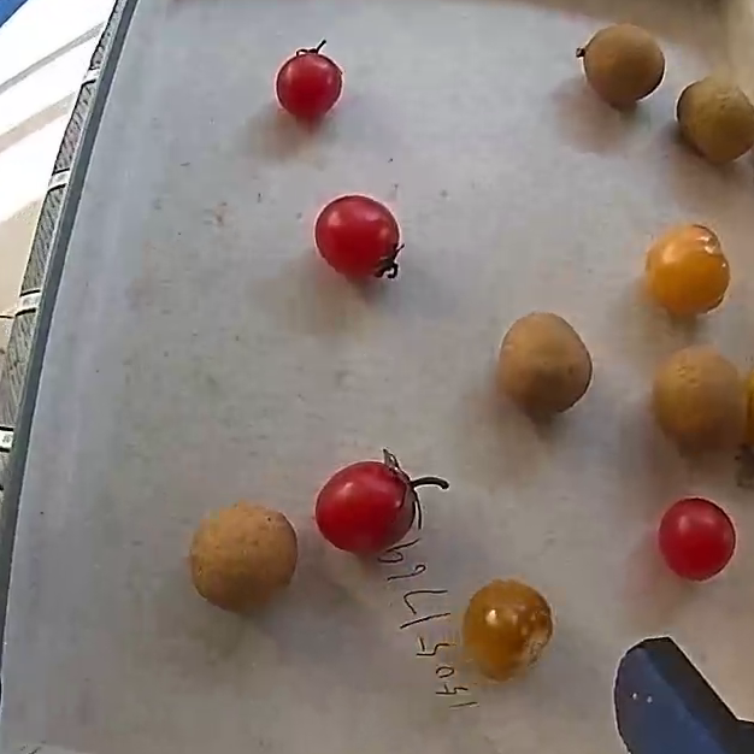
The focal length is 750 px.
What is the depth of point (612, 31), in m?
0.197
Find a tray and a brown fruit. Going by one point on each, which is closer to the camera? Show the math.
Tray: at (206, 367), depth ≈ 20.4 cm
Brown fruit: at (246, 547), depth ≈ 17.1 cm
Compare the depths: 17.1 < 20.4
Closer: brown fruit
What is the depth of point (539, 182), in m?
0.210
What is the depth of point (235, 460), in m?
0.198
